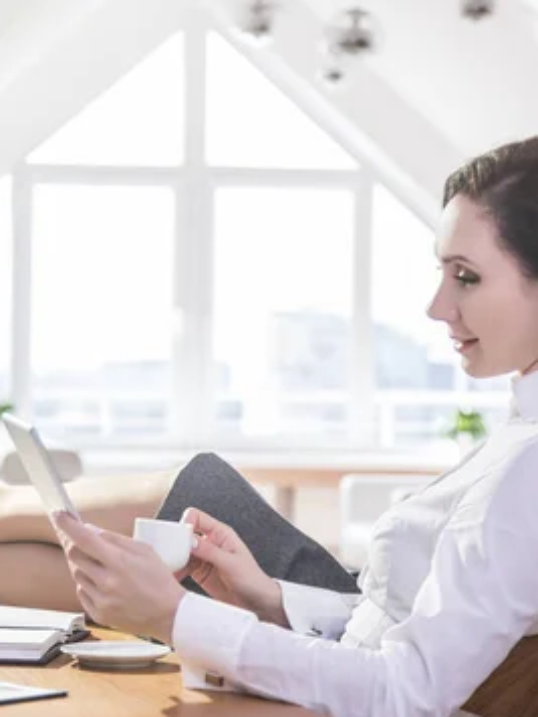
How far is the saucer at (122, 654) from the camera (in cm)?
183.5
